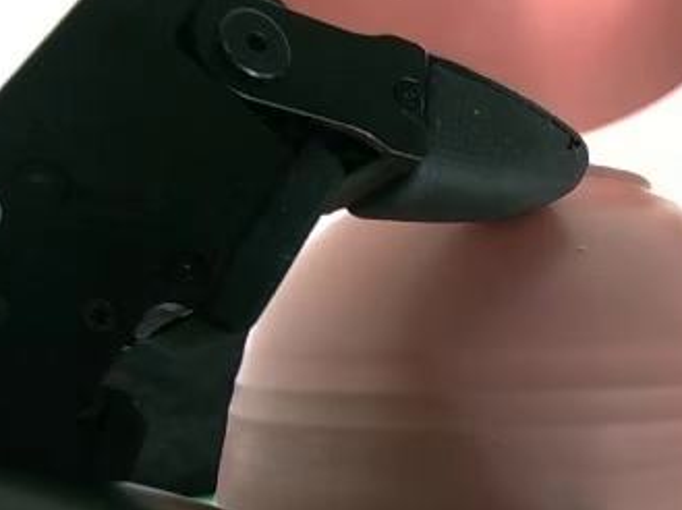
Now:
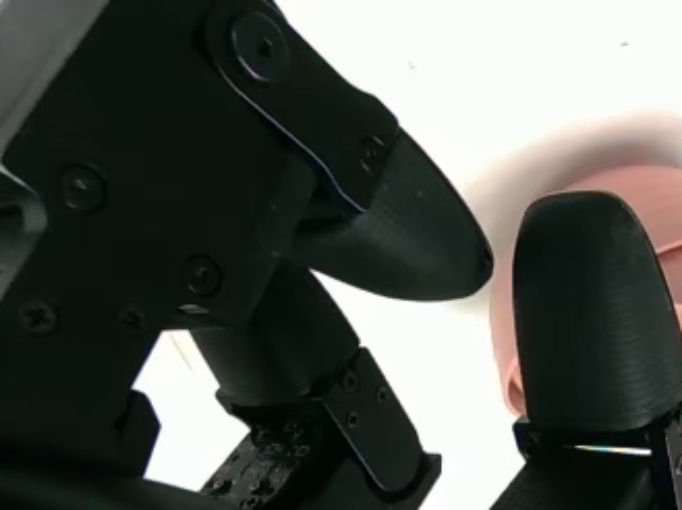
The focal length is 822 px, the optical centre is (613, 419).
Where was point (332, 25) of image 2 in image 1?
out of view
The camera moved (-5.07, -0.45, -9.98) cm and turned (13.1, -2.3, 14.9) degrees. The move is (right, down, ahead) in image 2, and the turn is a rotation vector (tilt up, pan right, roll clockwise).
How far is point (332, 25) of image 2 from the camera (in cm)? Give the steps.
In image 1: out of view, so can't triangulate
Depth by eye ≈ 21.3 cm
